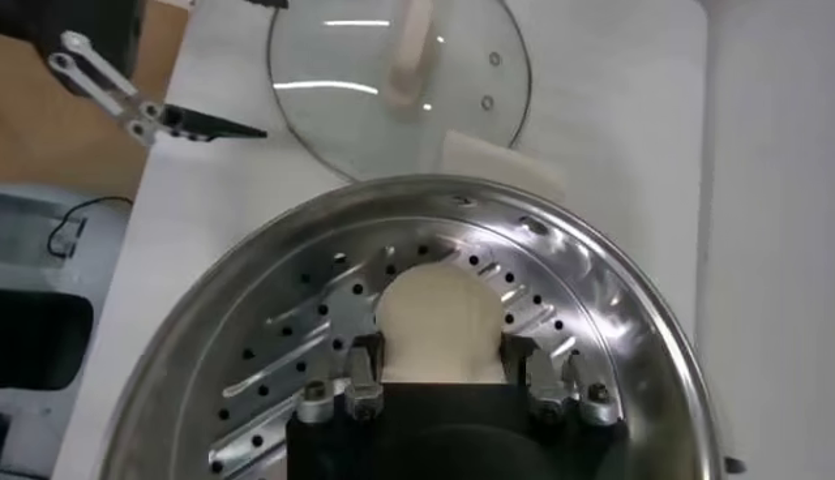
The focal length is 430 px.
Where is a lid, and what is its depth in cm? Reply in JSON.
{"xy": [395, 71], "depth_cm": 38.8}
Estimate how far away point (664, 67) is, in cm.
52.3
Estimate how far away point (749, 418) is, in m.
0.413
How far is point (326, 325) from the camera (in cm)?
26.1
